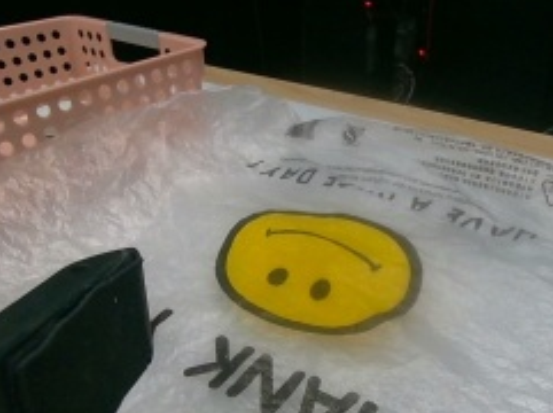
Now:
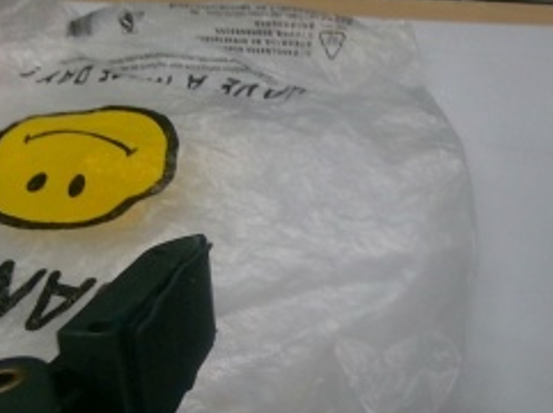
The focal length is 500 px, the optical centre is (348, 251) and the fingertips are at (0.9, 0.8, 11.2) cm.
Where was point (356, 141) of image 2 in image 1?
out of view
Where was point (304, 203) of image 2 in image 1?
[551, 354]
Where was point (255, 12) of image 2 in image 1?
[480, 150]
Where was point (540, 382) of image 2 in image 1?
out of view
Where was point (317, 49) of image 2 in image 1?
[538, 194]
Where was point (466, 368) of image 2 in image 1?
out of view
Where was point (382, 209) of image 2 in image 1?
out of view
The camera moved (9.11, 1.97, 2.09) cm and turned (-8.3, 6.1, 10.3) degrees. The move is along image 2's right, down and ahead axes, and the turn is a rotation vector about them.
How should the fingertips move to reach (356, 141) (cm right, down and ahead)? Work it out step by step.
In image 1: out of view, so can't triangulate
Depth by eye ≈ 23.8 cm
Right of the camera = (x - centre x) * depth / focal length = (356 - 348) * 23.8 / 500 = 0.4 cm
Down from the camera = (y - centre y) * depth / focal length = (141 - 251) * 23.8 / 500 = -5.2 cm
Offset = (right, down, depth) - fingertips = (0.4, -5.2, 23.8) - (0.9, 0.8, 11.2) = (-0.5, -6.0, 12.6) cm
Between the fingers? no
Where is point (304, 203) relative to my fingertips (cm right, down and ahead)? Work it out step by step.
In image 1: (551, 354)
Lens distortion: small
Without the rotation = (551, 354) rotated by (8.3, -6.1, -10.3) degrees = (497, 247)
Shift in x = 497 - 304 = 193 px
Pixels from centre = 497 - 348 = 149 px
Depth = (focal length * move right - pixels from centre * move ahead) / shift = (500 * 9.11 - 149 * 2.09) / 193 = (4555 - 311.41) / 193 = 4243.59 / 193 = 22.0 cm
Right of the camera = (x - centre x) * depth / focal length = (304 - 348) * 22.0 / 500 = -1.9 cm
Down from the camera = (y - centre y) * depth / focal length = (203 - 251) * 22.0 / 500 = -2.1 cm
Offset = (right, down, depth) - fingertips = (-1.9, -2.1, 22.0) - (0.9, 0.8, 11.2) = (-2.8, -2.9, 10.8) cm
Between the fingers? no
